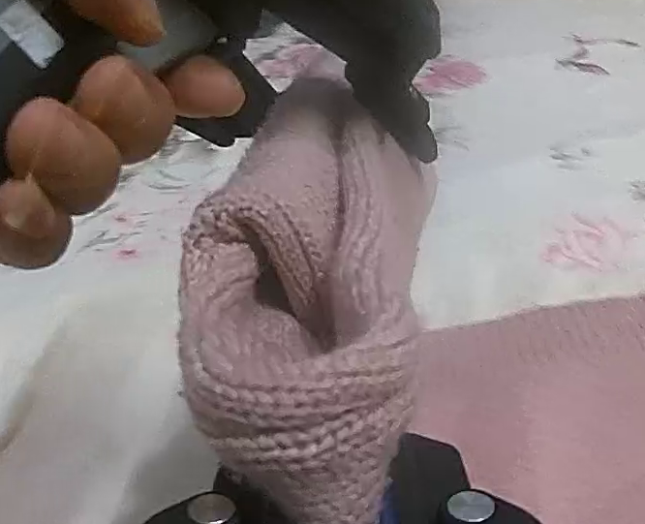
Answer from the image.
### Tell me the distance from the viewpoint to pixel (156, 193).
612 millimeters

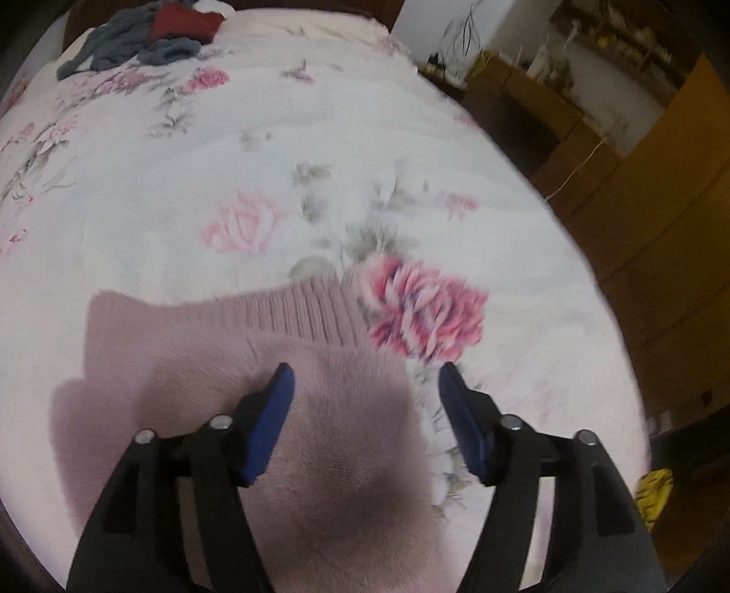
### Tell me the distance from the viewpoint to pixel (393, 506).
126 millimeters

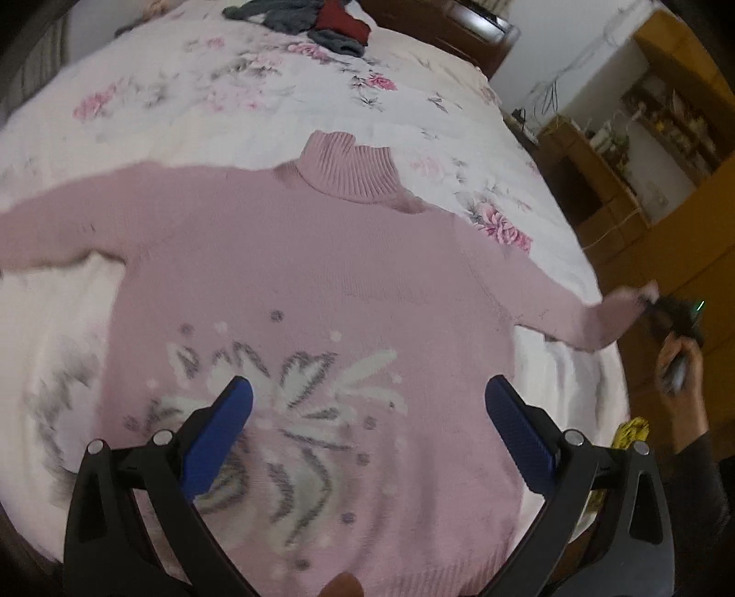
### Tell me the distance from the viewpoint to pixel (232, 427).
96 millimeters

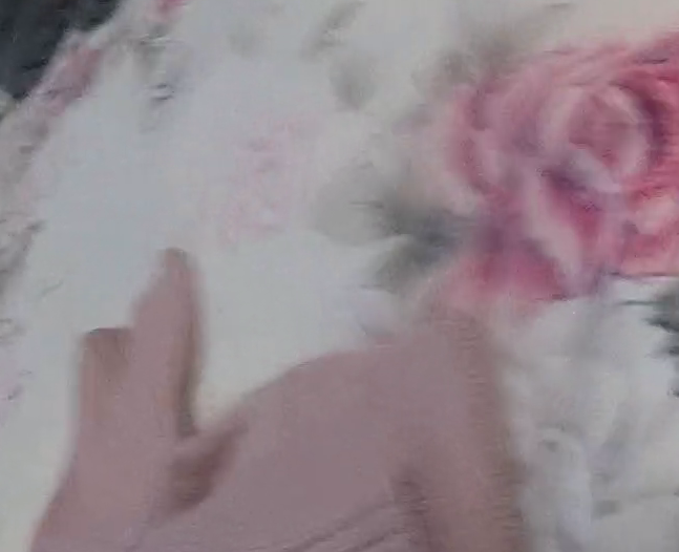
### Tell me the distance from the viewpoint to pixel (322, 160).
277 millimeters

